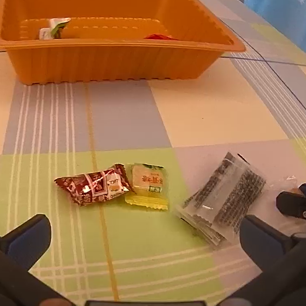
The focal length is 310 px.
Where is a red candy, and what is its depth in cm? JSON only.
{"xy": [93, 184], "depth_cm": 20.8}
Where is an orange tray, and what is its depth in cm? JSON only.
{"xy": [112, 64], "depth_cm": 30.7}
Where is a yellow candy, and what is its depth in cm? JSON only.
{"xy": [148, 185], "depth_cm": 22.3}
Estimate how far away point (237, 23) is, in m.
0.57
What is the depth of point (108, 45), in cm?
26.7
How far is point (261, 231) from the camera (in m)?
0.11
